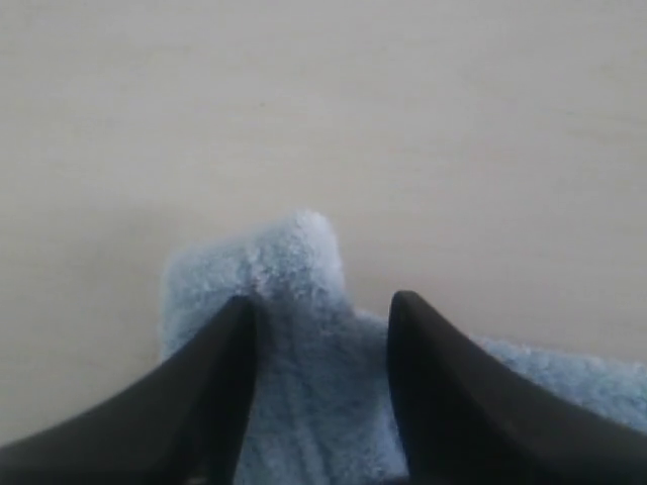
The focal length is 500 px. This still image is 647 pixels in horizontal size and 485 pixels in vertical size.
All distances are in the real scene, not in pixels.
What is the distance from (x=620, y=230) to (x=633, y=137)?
0.083ft

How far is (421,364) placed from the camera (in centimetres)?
9.3

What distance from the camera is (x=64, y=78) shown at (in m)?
0.167

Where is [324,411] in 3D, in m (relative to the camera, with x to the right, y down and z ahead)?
(0.001, 0.048, 0.126)

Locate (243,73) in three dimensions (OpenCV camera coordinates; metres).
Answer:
(-0.024, -0.046, 0.155)

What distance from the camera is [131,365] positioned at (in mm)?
143

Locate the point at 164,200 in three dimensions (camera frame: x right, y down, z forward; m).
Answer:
(-0.048, -0.006, 0.151)

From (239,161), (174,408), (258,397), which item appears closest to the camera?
(174,408)

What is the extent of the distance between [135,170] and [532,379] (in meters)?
0.126

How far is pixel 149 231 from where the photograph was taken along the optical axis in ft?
0.493

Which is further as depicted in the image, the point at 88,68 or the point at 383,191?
the point at 88,68

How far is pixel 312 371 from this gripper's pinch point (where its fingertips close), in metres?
0.011

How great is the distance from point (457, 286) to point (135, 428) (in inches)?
3.65

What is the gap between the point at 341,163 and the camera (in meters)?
0.144

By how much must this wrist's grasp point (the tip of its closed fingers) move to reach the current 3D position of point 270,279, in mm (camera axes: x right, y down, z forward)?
(-15, -16, 10)

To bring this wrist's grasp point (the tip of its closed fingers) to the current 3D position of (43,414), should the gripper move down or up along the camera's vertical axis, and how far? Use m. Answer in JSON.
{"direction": "down", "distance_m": 0.025}

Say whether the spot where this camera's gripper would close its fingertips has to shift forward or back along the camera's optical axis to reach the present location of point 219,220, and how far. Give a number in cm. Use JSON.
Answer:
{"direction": "forward", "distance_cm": 2.8}

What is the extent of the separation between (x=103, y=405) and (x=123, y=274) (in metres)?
0.086

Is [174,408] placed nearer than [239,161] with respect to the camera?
Yes

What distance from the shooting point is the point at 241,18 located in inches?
6.28

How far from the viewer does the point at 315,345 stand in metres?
0.128

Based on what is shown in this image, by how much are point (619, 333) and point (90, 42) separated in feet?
0.588

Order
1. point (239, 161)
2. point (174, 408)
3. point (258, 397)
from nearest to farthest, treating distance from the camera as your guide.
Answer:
point (174, 408), point (258, 397), point (239, 161)

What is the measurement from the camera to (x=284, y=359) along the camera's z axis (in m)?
0.129

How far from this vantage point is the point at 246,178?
0.488ft

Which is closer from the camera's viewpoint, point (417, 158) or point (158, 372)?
point (158, 372)

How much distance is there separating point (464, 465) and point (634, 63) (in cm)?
12.0
